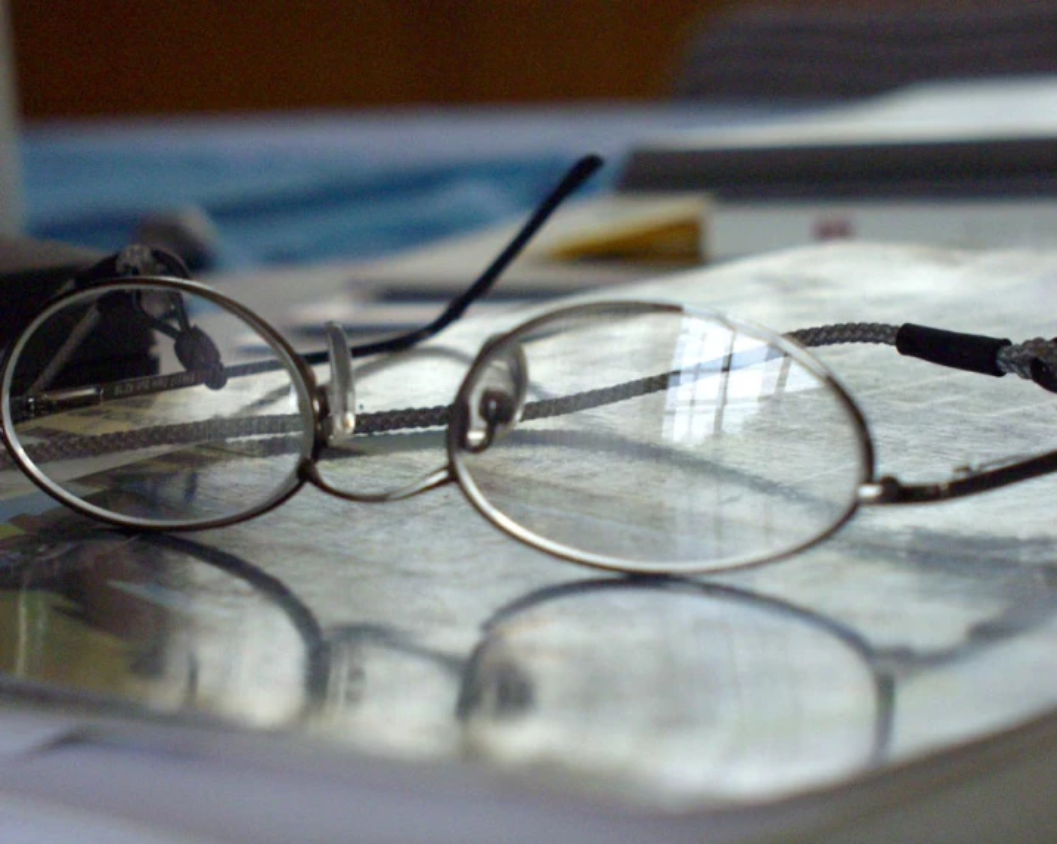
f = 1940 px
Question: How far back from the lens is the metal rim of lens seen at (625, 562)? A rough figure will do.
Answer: Around 0.20 m.

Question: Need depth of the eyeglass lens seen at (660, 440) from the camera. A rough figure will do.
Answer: The eyeglass lens seen at (660, 440) sits about 0.22 m away.

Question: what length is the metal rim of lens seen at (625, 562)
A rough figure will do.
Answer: Looks like 0.05 m.

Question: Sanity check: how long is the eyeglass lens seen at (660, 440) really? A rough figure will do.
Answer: 0.05 m end to end.

